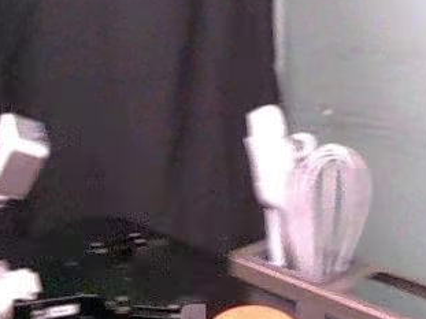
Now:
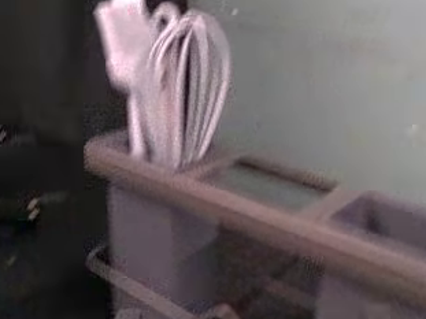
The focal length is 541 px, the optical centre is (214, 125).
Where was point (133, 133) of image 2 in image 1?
[273, 247]
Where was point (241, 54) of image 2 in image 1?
hidden
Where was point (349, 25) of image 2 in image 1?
out of view
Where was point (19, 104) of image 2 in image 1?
[127, 200]
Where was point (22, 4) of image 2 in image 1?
[133, 109]
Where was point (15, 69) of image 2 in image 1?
[125, 167]
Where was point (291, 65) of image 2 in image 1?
[385, 162]
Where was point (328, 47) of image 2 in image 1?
[422, 145]
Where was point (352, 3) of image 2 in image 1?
out of view
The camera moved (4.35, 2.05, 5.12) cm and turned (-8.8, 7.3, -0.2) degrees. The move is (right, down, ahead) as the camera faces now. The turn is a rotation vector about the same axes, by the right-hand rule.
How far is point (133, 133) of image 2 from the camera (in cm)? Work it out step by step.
In image 1: (273, 247)
Lens distortion: small
With the camera's turn undone = (273, 247) rotated by (8.8, -7.3, 0.2) degrees = (203, 161)
Disparity in x = 203 − 133 = 70 px
Pixels from centre = 203 − 214 = -11 px
Depth = (focal length × move right − pixels from centre × move ahead) ÷ disparity = (541 × 4.35 − (-11) × 5.12) ÷ 70 = (2353.35 − (-56.32)) ÷ 70 = 2409.67 ÷ 70 = 34.4 cm
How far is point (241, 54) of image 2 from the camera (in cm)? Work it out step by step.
In image 1: hidden, so can't triangulate
Depth ≈ 93.0 cm
